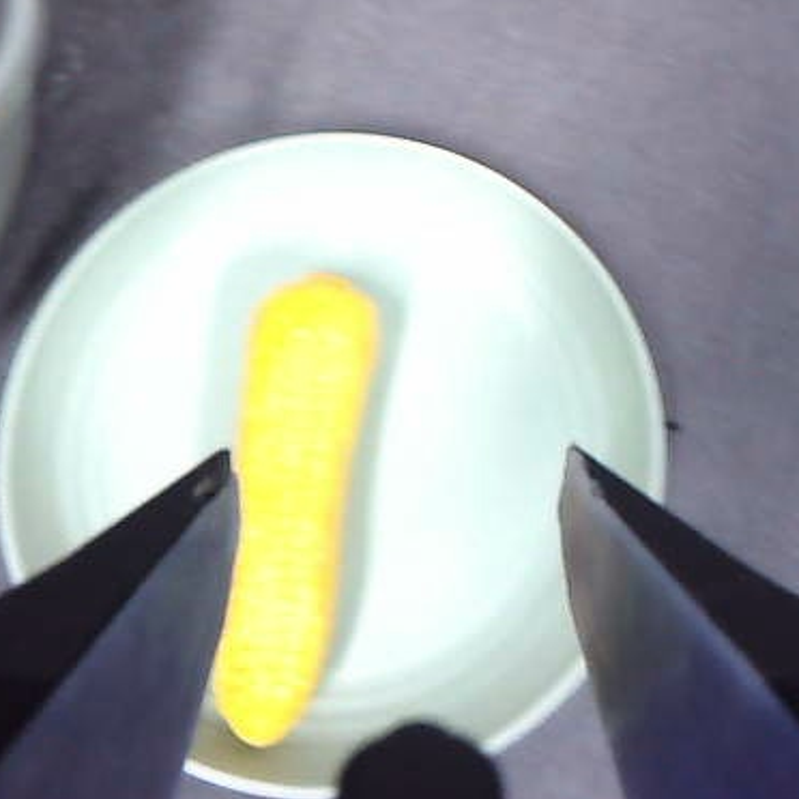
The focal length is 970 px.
How should I move, left or right, to get my gripper in line with the corn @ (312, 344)?
Left.
Does the plate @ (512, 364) lie on the left-hand or right-hand side of the gripper?
Right.
Along the tool's pointing axis, how far past the tip is the plate (cm)?
18.0 cm.
